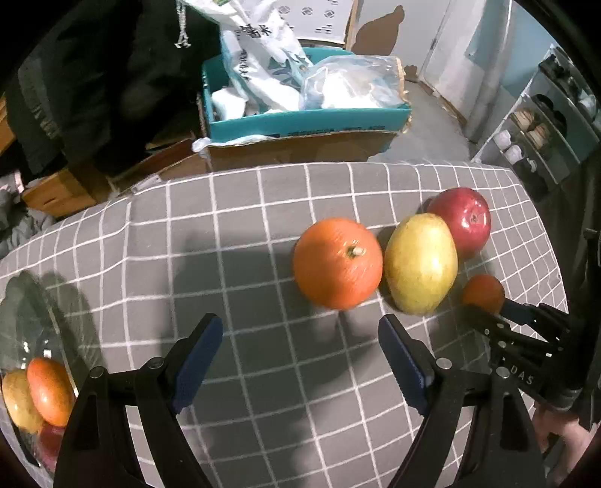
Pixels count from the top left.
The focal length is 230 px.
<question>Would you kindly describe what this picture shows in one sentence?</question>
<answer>Several pieces of fruit sit on a table with a grey checked cloth, with black gripper jaws in the foreground, another gripper at the right, and a teal box of plastic bags behind the table.</answer>
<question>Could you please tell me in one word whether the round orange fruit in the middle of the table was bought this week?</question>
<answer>Unknown</answer>
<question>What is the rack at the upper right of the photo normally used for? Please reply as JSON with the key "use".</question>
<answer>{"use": "storing shoes"}</answer>
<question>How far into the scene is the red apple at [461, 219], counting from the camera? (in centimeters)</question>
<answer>~16.2 centimeters.</answer>
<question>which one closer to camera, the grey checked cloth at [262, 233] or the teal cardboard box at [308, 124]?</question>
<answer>The grey checked cloth.</answer>
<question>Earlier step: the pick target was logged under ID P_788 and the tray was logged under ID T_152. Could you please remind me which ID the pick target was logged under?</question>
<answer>It was P_788.</answer>
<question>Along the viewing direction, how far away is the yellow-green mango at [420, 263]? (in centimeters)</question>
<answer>~14.1 centimeters.</answer>
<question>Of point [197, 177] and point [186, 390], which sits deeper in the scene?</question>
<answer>Point [197, 177].</answer>
